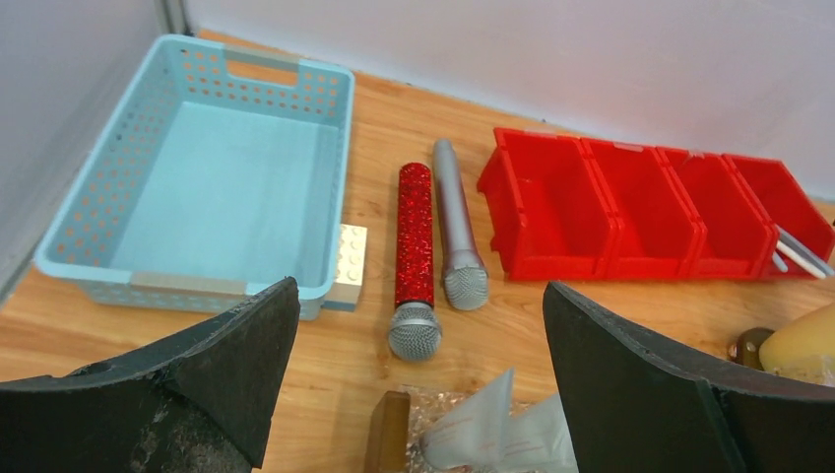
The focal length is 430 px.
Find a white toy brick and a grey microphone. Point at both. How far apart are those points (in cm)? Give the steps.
White toy brick: pixel (343, 295), depth ≈ 39.4 cm
Grey microphone: pixel (465, 271), depth ≈ 42.9 cm
Offset across the image ≈ 11.8 cm
Depth offset = 42.9 − 39.4 = 3.5 cm
Distance = √(offset across the image² + depth offset²) = √(11.8² + 3.5²) = 12.3 cm
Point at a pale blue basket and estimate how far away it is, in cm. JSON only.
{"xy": [198, 216], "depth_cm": 43.6}
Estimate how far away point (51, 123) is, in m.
0.425
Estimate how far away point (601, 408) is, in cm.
10.2
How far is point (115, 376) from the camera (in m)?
0.068
